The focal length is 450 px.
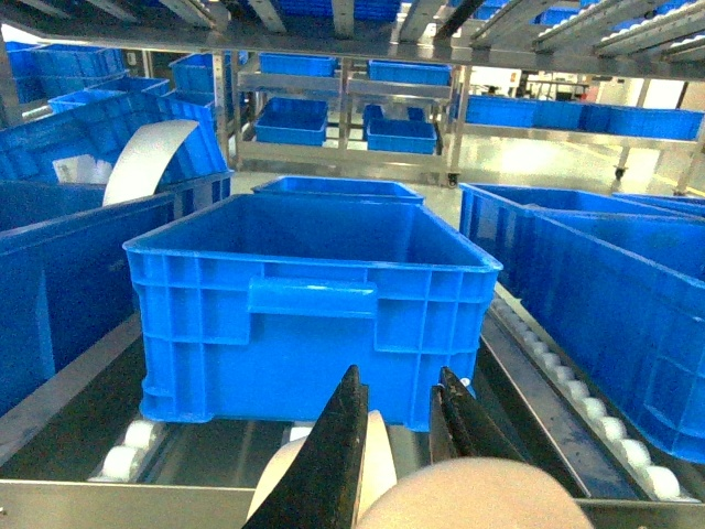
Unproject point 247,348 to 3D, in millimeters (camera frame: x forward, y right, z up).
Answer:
(376, -98, -61)

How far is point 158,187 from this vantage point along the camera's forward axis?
70.9 centimetres

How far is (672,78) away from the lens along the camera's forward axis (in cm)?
105.2

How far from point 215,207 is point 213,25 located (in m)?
0.557

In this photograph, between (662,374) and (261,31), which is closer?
(662,374)

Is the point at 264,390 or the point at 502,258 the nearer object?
the point at 264,390

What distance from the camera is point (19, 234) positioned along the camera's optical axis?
377 mm

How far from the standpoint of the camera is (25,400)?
1.295 feet

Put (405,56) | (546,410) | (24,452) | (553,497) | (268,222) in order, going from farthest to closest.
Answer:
(405,56) > (268,222) > (546,410) > (24,452) > (553,497)

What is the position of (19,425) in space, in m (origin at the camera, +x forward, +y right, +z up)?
(0.366, -0.285, -0.123)

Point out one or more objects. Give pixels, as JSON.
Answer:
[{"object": "tray", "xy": [313, 369]}]

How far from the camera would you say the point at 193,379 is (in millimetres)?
383

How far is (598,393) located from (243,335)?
41.8 cm

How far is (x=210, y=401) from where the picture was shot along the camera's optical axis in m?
0.392

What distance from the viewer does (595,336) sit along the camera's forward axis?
52.4cm

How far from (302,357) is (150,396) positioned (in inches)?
5.46

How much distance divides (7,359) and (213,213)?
0.273 metres

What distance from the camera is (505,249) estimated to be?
82.9cm
